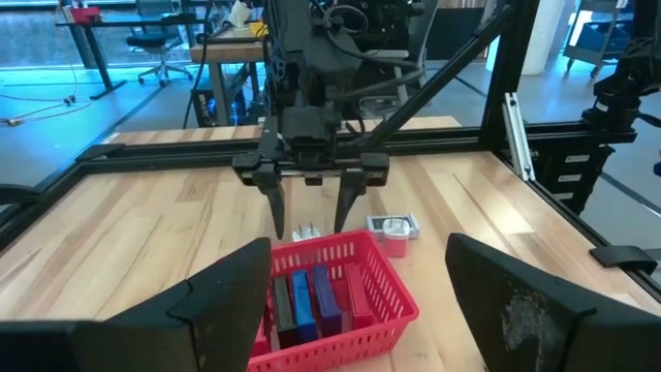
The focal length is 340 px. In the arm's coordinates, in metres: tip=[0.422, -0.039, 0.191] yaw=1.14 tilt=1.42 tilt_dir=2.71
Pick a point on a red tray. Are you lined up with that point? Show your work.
Red tray: pixel (338, 249)
Where the gripper would land if it went straight down: below the picture
Offset right in the picture ≈ -0.008 m
Offset up in the picture ≈ 0.183 m
Picture right, in the arm's axes = (cos(yaw), sin(yaw)) = (cos(1.14), sin(1.14)) = (0.418, 0.909)
Picture up, in the arm's axes = (-sin(yaw), cos(yaw)) = (-0.909, 0.418)
Move = offset right × picture right + offset up × picture up = -0.008 × (0.418, 0.909) + 0.183 × (-0.909, 0.418) = (-0.170, 0.069) m
Goal = tip + move = (0.422, -0.039) + (-0.170, 0.069) = (0.252, 0.030) m
Length of the move = √((-0.170)² + 0.069²) = 0.183 m
Lined up (within 0.02 m)? 0.183 ≥ 0.02, so no
